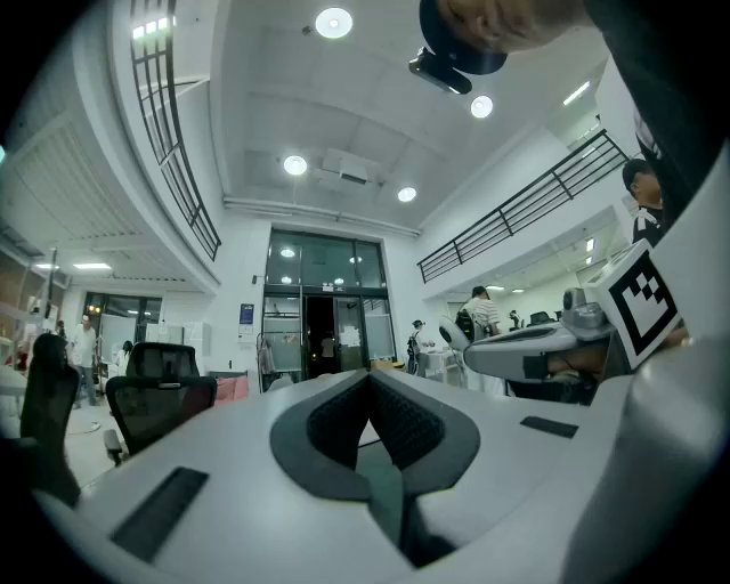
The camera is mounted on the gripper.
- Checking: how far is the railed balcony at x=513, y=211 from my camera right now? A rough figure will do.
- ~10 ft
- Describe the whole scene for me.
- This is a wide fisheye view of a bright, white, high-ceilinged indoor space with round ceiling lights and railed upper levels on both sides. Several people are standing around the room, and tall dark-framed glass doors are at the far end. A gripper with dark, textured fingers is in the foreground, and a person wearing a cap leans in at the top.
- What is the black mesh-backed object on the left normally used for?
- Sitting on, usually at a desk
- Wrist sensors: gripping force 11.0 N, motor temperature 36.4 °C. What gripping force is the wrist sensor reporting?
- The gripping force is 11.0 N.
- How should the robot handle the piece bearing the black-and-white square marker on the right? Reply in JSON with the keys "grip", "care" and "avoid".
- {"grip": "hold by the edges", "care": "keep the printed pattern clean and visible", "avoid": "scratching, bending or covering the marker"}
